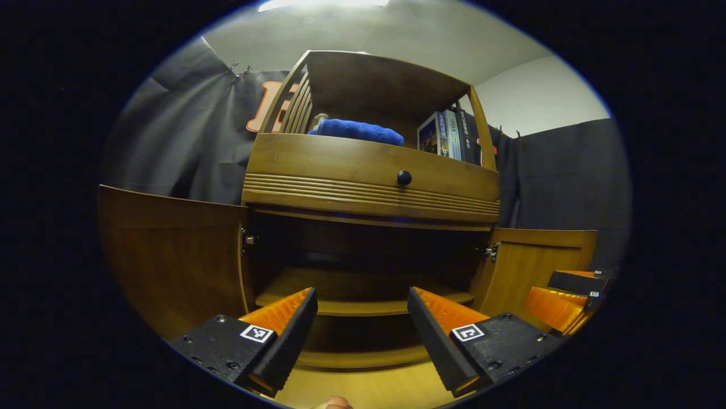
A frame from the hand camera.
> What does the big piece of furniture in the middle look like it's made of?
Brown wood
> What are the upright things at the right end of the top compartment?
Books
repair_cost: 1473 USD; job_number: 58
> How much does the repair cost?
The repair costs 1473 USD.
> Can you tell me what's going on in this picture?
A two-fingered gripper faces a wooden cabinet with its lower doors open, with a rolled blue item and some books in the compartment above the drawer.
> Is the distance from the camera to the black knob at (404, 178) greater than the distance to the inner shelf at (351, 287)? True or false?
false
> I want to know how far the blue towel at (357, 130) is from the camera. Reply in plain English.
Relative to the camera, the blue towel at (357, 130) sits at a depth of 0.328 m.
